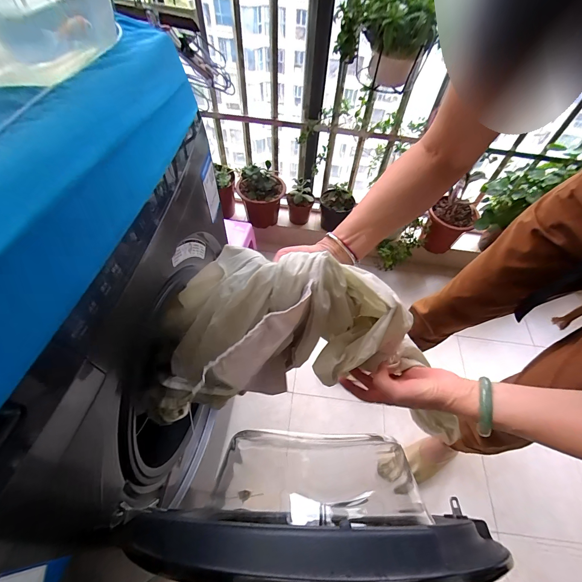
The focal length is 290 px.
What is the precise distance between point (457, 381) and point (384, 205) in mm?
247

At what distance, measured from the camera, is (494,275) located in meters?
0.526

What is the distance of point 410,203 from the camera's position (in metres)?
0.400

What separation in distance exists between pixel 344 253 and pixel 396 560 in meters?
0.331

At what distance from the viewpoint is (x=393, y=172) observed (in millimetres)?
404

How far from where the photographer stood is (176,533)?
26.1cm

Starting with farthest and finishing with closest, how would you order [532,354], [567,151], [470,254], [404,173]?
[470,254] > [532,354] > [567,151] > [404,173]

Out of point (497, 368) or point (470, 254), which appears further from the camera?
point (470, 254)

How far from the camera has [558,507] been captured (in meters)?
0.776

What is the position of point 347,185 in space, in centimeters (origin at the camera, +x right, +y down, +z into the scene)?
(22.6, -41.4, 116.1)

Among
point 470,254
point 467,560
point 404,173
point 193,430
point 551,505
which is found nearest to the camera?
point 467,560

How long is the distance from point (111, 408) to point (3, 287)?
348 mm

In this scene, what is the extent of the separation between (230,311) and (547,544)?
1.070 metres

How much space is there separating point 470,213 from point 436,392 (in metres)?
0.997

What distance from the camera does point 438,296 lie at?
63.0 cm

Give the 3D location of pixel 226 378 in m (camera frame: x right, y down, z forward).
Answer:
(-0.065, 0.090, 0.301)

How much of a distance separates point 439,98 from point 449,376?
0.950 m

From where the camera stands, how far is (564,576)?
697 millimetres

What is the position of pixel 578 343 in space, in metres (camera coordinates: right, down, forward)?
(0.455, 0.084, 0.442)

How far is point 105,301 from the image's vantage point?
0.255 meters

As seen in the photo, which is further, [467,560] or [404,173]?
[404,173]

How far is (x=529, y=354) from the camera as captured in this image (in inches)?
42.00
